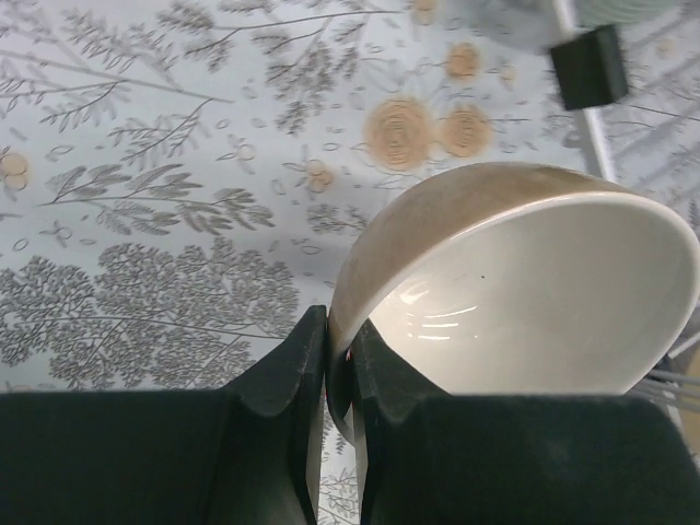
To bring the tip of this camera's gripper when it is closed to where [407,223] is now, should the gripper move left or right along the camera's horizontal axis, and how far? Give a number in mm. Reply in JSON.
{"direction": "right", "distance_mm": 19}

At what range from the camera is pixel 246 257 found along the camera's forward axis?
233 millimetres

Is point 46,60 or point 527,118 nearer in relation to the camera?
point 46,60

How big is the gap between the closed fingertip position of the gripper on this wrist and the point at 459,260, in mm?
61

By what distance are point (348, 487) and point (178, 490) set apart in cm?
28.8

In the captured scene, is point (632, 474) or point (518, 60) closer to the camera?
point (632, 474)

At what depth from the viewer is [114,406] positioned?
0.033m

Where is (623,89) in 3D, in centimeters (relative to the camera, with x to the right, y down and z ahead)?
(11.5, -7.2, 17.3)

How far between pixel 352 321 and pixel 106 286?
166 mm

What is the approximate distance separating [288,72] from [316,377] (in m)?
0.176

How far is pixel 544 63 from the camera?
255 millimetres

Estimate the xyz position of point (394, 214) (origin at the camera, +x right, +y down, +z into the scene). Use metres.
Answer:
(0.015, -0.015, 0.123)

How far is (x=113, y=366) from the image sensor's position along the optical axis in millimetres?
228

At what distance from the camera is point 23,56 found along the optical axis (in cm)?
18.8

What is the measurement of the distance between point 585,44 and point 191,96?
17.6 cm

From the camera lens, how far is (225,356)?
0.243 m

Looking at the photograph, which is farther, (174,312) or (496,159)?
(496,159)

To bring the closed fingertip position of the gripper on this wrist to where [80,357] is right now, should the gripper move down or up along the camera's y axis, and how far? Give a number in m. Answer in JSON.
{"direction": "down", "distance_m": 0.029}

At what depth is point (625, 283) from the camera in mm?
141

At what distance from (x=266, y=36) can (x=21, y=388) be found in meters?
0.218

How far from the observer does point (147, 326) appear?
22.8cm

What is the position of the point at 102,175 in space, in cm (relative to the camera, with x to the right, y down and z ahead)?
(-11.6, -4.4, 20.6)

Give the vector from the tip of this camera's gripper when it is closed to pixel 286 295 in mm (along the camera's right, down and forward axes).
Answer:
(-30, -1, 95)

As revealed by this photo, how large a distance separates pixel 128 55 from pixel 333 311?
0.165 m

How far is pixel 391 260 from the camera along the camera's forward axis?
104 millimetres

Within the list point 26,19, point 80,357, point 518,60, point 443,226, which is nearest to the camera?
point 443,226

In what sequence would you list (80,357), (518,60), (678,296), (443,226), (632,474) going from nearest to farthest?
1. (632,474)
2. (443,226)
3. (678,296)
4. (80,357)
5. (518,60)
